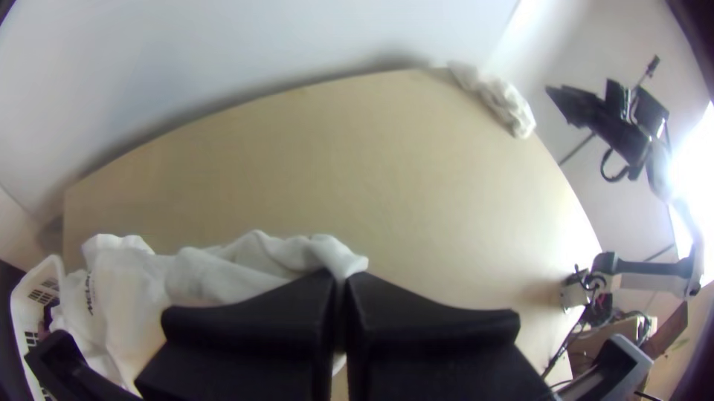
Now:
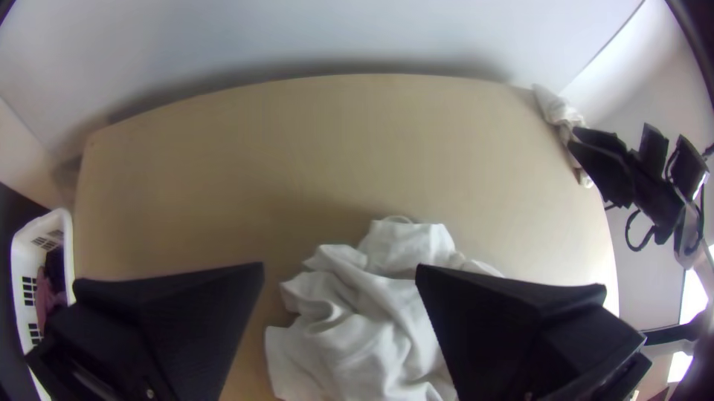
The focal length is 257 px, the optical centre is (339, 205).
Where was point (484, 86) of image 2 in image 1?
[397, 75]
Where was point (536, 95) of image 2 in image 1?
[451, 70]
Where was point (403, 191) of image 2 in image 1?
[328, 178]
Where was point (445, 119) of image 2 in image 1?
[359, 111]
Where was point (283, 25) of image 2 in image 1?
[211, 66]
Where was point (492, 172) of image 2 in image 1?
[413, 145]
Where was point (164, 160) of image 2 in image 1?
[131, 195]
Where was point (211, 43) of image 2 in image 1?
[155, 93]
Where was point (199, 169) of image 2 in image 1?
[160, 196]
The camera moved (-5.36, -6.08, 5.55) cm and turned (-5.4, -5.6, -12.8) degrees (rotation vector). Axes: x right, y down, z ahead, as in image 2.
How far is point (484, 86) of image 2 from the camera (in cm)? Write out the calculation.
In image 1: (397, 75)
Lens distortion: too large to triangulate
Estimated depth ≈ 46.3 cm
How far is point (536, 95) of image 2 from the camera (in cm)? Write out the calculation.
In image 1: (451, 70)
Lens distortion: too large to triangulate
Estimated depth ≈ 48.8 cm
